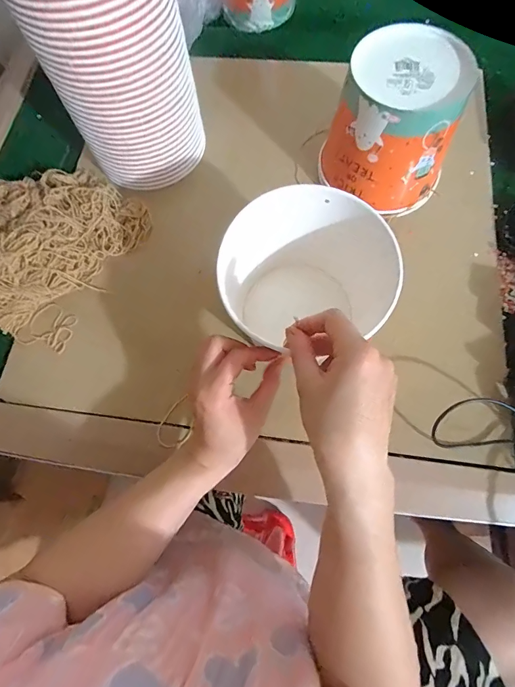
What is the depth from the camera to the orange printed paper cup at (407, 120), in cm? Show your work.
Edges: (431, 25), (363, 201)
Actual size across the view ≈ 22.8 cm
Size in pixels = √((431 − 363)² + (201 − 25)²) = 189 px
Focal length ≈ 370 px
Depth = focal length × actual size ÷ size in pixels = 370 × 22.8 ÷ 189 = 44.6 cm
